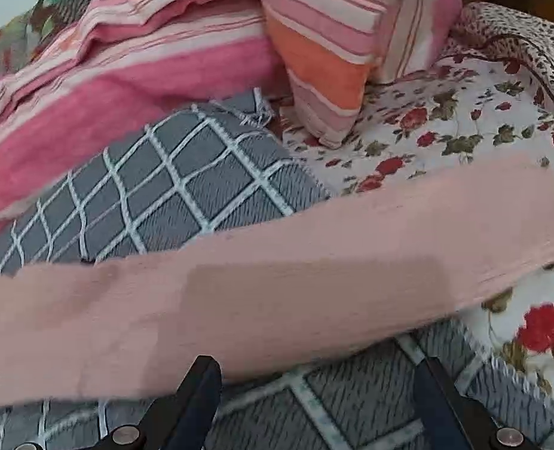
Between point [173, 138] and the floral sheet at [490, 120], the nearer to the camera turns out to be the floral sheet at [490, 120].
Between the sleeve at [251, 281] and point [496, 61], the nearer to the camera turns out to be the sleeve at [251, 281].
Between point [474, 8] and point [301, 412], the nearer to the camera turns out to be point [301, 412].
